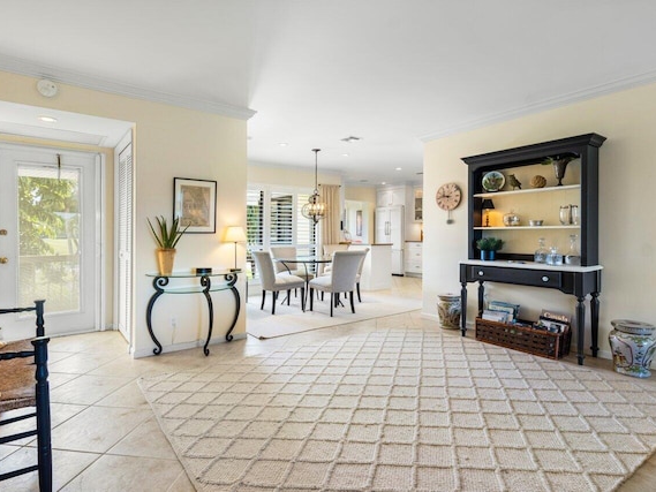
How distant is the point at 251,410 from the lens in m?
2.44

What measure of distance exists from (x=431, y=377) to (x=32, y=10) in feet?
12.2

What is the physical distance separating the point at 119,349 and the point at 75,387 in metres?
0.93

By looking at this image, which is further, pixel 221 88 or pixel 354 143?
pixel 354 143

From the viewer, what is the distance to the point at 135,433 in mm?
2173

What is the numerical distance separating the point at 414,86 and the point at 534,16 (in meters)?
1.22

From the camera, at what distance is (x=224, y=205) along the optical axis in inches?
157

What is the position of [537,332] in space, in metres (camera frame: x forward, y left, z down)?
(3.62, -2.00, 0.82)

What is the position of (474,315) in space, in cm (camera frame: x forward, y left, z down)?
(460, -178, 84)

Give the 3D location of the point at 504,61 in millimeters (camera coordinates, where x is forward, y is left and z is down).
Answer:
(3021, -1403, -1470)

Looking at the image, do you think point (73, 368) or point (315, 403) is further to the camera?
point (73, 368)

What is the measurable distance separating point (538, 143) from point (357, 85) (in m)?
1.93

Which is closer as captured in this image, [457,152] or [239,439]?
[239,439]

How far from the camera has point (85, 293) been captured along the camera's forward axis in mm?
4351

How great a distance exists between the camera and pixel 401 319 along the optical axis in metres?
5.10

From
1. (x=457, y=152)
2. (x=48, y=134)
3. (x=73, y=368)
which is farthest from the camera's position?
(x=457, y=152)

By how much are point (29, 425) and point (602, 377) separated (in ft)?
13.6

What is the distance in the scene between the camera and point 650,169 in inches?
130

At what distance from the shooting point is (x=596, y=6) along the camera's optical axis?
7.61 feet

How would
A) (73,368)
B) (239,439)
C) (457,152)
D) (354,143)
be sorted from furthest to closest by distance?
1. (354,143)
2. (457,152)
3. (73,368)
4. (239,439)

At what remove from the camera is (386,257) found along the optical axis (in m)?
7.85

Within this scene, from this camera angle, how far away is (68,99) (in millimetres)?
3119

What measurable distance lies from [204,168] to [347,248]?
14.1 feet
